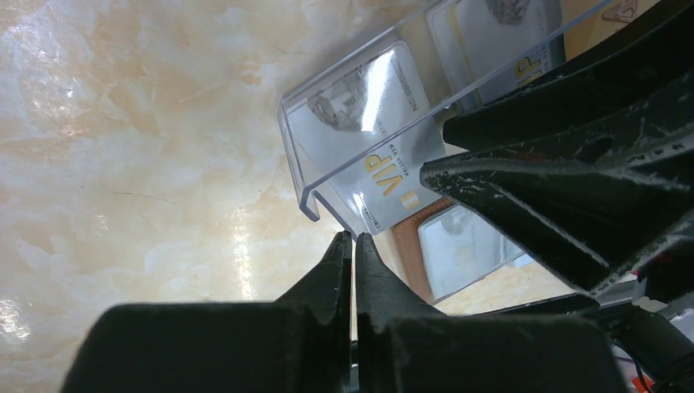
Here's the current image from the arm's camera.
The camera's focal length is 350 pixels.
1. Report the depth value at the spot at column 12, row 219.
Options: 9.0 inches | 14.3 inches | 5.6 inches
5.6 inches
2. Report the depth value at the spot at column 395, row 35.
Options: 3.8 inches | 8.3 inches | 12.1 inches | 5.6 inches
5.6 inches
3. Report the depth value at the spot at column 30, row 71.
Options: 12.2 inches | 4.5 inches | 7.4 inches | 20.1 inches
4.5 inches
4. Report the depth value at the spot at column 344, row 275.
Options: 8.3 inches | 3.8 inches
3.8 inches
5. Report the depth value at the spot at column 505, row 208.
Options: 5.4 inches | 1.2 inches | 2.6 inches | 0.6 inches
5.4 inches
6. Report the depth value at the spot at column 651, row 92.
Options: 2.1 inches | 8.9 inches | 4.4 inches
4.4 inches
